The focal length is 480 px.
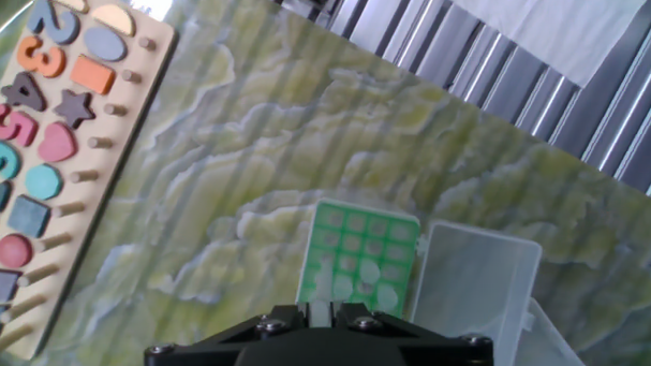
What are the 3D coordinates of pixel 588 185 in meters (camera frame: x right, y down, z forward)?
(0.276, 0.002, 0.510)

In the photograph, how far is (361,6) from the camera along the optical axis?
50.4cm

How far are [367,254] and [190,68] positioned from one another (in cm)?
28.0

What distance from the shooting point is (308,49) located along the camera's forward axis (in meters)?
0.51

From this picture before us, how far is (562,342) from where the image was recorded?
1.698 ft

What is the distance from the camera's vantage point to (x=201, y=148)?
0.52 meters

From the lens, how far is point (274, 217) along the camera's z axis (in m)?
0.52

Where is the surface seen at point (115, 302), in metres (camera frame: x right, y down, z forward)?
(-0.231, 0.131, 0.538)

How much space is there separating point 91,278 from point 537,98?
517mm

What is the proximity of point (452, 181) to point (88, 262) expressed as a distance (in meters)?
0.40

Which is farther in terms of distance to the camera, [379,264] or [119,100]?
[119,100]

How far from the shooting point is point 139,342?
542 millimetres

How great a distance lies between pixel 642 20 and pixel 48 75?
0.61m

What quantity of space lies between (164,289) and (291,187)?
17.9 cm

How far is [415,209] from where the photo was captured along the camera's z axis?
0.52 metres

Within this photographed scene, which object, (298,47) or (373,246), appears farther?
(298,47)

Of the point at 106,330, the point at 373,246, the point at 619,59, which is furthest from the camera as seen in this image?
the point at 106,330

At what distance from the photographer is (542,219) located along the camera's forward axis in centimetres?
51.5

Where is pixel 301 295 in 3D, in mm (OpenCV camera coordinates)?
(-19, 90, 390)

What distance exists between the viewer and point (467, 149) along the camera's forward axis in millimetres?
511

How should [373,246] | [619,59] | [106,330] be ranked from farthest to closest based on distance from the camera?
[106,330] > [619,59] > [373,246]

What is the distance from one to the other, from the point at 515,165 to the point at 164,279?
0.40 metres

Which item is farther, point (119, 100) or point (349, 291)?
point (119, 100)
